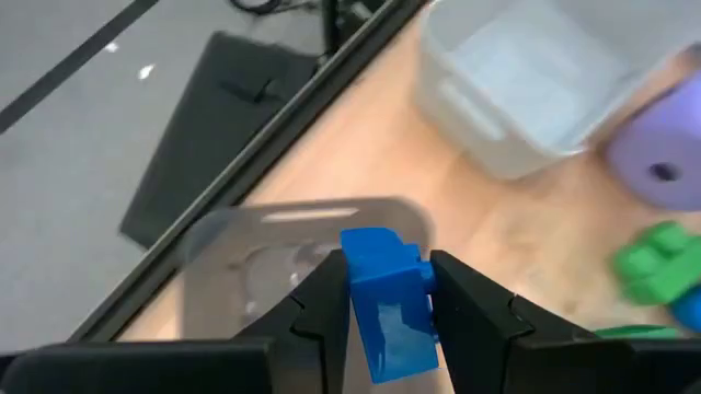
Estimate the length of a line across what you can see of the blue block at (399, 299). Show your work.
Real size ≈ 1.9 cm
Edge pixels: (354, 308), (426, 294)
Size in the image = √((426 - 354)² + (308 - 294)²) = 73 px
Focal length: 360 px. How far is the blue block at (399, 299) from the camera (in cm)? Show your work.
Depth = focal length · real size / size in the image = 360 · 1.9 / 73 = 9.4 cm
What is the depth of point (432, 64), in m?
0.241
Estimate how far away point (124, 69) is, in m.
1.207
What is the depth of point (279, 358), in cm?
4.0
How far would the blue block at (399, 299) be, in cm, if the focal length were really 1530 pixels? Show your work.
Depth = focal length · real size / size in the image = 1530 · 1.9 / 73 = 39.8 cm
